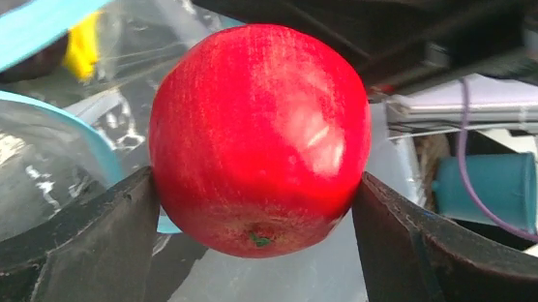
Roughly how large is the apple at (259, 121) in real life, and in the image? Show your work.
Physical size ≈ 7.6 cm
Edge pixels: (259, 24), (259, 257)
Apparent size = 257 − 24 = 233 px
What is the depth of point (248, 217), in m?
0.120
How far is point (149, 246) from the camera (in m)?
0.125
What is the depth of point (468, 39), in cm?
15.7
